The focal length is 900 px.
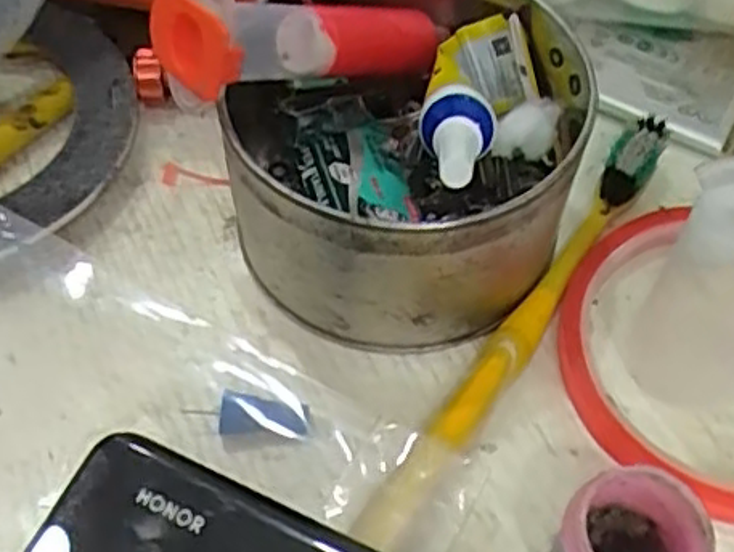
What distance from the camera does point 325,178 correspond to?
9.67 inches

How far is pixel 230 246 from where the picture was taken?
10.50 inches

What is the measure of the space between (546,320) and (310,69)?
0.093 metres

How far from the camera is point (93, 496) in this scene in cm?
21.6

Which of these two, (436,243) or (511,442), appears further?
(511,442)

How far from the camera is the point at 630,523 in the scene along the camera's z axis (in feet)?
0.689

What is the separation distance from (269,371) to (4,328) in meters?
0.076

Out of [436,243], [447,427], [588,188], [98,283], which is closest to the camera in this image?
[436,243]

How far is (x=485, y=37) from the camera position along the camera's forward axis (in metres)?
0.256

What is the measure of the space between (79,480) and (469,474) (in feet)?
0.311

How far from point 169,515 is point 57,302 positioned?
76 mm

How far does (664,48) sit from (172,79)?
17.6cm

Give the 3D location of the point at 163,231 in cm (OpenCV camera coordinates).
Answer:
(-6.0, -1.3, 26.8)

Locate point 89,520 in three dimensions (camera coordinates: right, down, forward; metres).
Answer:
(-0.065, 0.057, 0.213)

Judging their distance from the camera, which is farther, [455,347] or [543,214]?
[455,347]

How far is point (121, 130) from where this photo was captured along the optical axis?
0.274 metres

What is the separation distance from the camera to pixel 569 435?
233 mm

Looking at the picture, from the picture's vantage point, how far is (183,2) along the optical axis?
20.7 centimetres

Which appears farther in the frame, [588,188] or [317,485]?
[588,188]

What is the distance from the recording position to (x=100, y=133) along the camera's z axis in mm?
276

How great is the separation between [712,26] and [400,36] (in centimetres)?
11.9

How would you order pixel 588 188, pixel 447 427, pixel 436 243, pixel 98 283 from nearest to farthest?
pixel 436 243
pixel 447 427
pixel 98 283
pixel 588 188

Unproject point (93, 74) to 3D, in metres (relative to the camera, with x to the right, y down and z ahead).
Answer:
(-0.087, -0.064, 0.287)
